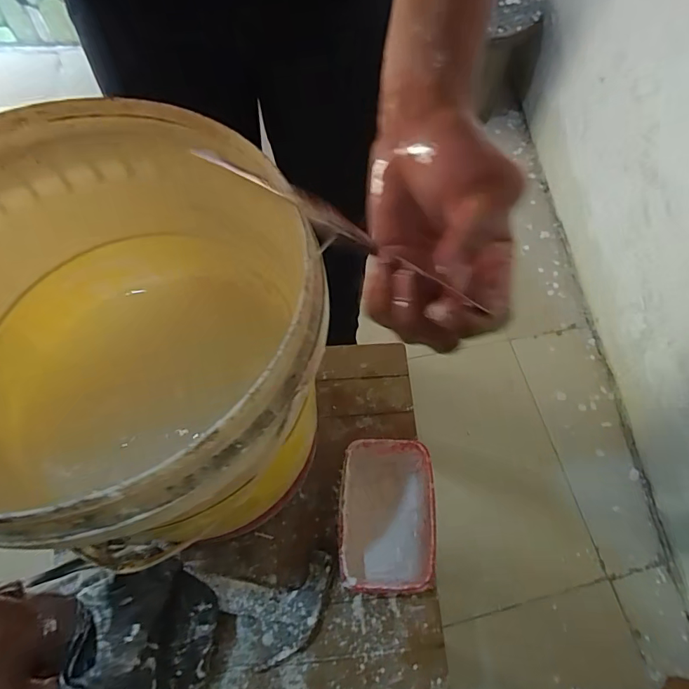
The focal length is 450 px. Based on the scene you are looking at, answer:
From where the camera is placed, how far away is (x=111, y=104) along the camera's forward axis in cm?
36.9

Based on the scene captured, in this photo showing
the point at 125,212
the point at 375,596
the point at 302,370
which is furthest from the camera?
the point at 375,596

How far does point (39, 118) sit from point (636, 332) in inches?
46.63

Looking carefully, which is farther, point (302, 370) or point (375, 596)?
point (375, 596)

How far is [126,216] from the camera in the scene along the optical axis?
0.452 metres

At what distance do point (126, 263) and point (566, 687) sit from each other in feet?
3.450

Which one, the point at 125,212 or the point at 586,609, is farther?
the point at 586,609

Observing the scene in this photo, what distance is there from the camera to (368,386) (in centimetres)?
65.3

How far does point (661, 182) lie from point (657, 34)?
1.057 feet

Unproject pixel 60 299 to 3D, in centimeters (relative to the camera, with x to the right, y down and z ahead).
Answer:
(-29.1, -4.5, 49.3)

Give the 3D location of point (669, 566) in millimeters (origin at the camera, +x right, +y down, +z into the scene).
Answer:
(724, 496, 939)

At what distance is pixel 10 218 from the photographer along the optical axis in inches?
15.77

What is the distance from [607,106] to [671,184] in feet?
1.080

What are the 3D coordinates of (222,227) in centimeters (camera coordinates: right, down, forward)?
(-11.9, -11.3, 46.3)

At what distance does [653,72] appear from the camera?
1008mm

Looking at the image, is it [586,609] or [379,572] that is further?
[586,609]

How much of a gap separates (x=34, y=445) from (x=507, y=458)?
943 mm

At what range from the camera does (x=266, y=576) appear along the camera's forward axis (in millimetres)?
533

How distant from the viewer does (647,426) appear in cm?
103.3

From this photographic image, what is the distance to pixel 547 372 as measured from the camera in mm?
1184

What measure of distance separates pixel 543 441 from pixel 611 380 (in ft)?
0.892

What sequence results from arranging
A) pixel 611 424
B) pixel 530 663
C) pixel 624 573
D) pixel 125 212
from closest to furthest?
1. pixel 125 212
2. pixel 530 663
3. pixel 624 573
4. pixel 611 424

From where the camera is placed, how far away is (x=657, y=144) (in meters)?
0.998
